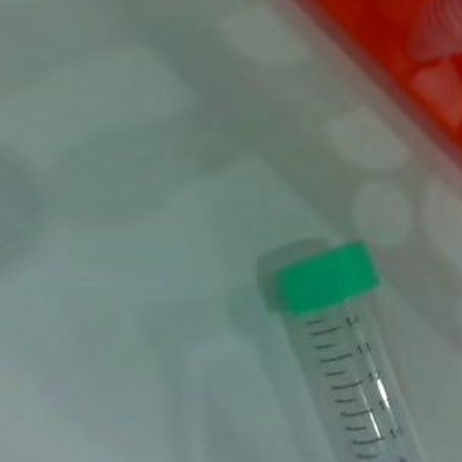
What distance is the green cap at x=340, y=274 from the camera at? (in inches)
7.8 in.
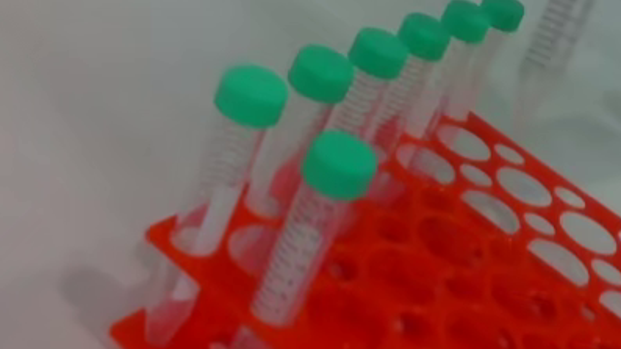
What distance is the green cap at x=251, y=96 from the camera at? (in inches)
11.5 in.
